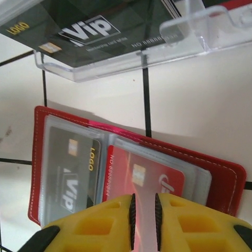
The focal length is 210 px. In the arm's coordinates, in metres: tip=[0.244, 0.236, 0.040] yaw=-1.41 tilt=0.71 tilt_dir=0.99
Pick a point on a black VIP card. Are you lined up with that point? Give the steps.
Black VIP card: pixel (70, 176)
Spot straight below the gripper: (162, 194)
Gap right in the picture ≈ -0.074 m
Gap up in the picture ≈ 0.001 m
Picture right, in the arm's axes = (cos(yaw), sin(yaw)) = (cos(-1.41), sin(-1.41)) = (0.160, -0.987)
Picture up, in the arm's axes = (-sin(yaw), cos(yaw)) = (0.987, 0.160)
Move = gap right × picture right + gap up × picture up = -0.074 × (0.160, -0.987) + 0.001 × (0.987, 0.160) = (-0.011, 0.073) m
New position = tip + move = (0.244, 0.236) + (-0.011, 0.073) = (0.233, 0.309) m
Length of the move = √((-0.011)² + 0.073²) = 0.074 m
Lined up (within 0.02 m)? 0.074 ≥ 0.02, so no
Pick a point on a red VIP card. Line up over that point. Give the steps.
Red VIP card: pixel (125, 173)
Spot straight below the gripper: (162, 194)
Gap right in the picture ≈ -0.024 m
Gap up in the picture ≈ 0.008 m
Picture right, in the arm's axes = (cos(yaw), sin(yaw)) = (cos(-1.41), sin(-1.41)) = (0.160, -0.987)
Picture up, in the arm's axes = (-sin(yaw), cos(yaw)) = (0.987, 0.160)
Move = gap right × picture right + gap up × picture up = -0.024 × (0.160, -0.987) + 0.008 × (0.987, 0.160) = (0.004, 0.025) m
New position = tip + move = (0.244, 0.236) + (0.004, 0.025) = (0.248, 0.261) m
Length of the move = √(0.004² + 0.025²) = 0.025 m
Already lined up (within 0.02 m)? 0.025 ≥ 0.02, so no
